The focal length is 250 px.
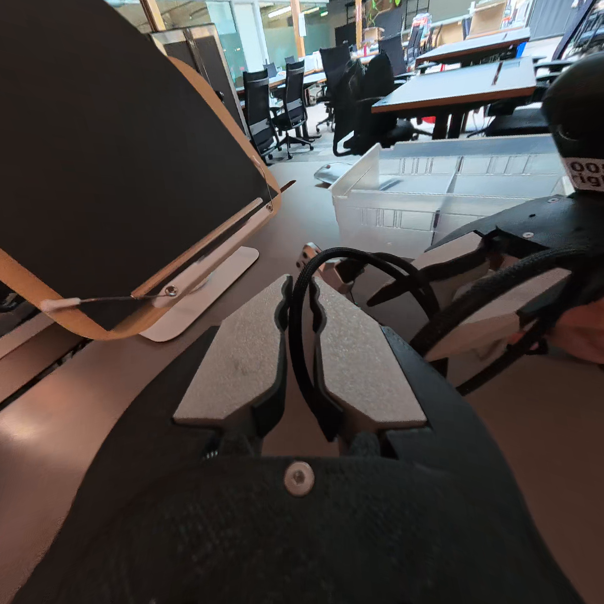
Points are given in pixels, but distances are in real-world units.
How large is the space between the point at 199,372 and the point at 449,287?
8.49 inches

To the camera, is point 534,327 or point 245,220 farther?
point 245,220

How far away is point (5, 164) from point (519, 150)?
0.601 metres

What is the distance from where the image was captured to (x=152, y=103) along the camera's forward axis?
29.9 centimetres

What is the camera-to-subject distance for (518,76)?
4.425 feet

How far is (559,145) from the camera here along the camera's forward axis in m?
0.156

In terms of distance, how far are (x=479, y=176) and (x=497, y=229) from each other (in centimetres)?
31.0

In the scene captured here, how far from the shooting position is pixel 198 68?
0.733m

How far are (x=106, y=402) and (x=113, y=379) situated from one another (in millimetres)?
30

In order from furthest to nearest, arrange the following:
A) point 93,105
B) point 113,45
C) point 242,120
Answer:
1. point 242,120
2. point 113,45
3. point 93,105

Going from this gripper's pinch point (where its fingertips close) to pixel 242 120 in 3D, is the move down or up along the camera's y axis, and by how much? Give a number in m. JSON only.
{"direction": "up", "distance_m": 0.629}

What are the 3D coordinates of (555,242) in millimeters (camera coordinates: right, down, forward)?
(159, -37, 159)

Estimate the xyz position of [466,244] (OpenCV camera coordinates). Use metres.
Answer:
(0.130, -0.045, 0.200)

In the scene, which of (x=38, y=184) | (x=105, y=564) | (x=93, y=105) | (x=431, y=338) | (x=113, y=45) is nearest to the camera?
(x=105, y=564)

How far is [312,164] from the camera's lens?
790 mm

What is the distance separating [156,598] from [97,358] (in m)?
0.392

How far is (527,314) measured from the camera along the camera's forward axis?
5.57 inches

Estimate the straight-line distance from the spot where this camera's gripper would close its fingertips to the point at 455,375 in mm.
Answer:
188

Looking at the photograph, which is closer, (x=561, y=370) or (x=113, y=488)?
(x=113, y=488)

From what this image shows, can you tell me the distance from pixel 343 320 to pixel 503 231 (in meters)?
0.169

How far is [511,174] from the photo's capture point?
0.400 m

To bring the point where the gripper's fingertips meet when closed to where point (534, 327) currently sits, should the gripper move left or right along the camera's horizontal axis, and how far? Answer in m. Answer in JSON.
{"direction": "right", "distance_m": 0.142}

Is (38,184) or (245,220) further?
(245,220)

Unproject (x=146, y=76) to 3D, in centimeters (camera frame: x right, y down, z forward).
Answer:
(-18.7, -27.2, 30.5)

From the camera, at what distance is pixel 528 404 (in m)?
0.211

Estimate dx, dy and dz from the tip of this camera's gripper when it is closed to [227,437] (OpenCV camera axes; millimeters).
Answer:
(-17, 46, -93)

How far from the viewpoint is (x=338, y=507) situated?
0.046 meters
